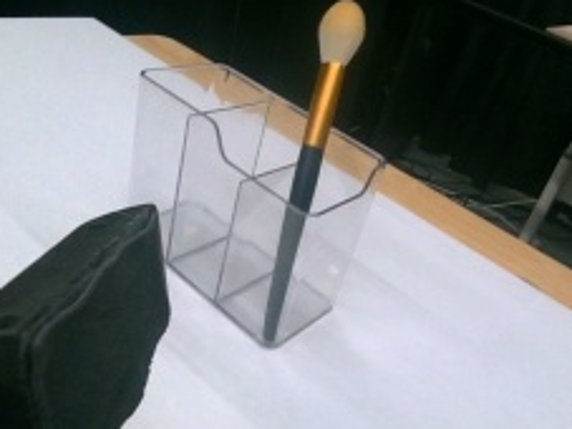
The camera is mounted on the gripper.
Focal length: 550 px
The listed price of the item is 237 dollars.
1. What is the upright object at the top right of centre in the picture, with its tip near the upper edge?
It is a makeup brush with a pale, rounded head.
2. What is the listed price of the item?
The listed price of the item is 237 dollars.
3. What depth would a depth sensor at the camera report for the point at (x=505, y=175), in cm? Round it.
211
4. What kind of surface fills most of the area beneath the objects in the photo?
The objects are on a white surface, with a light wooden edge visible behind it.
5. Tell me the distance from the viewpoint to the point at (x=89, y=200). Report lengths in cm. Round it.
37
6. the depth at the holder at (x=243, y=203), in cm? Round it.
27
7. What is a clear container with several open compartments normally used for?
It is normally used for storing and organising small items.
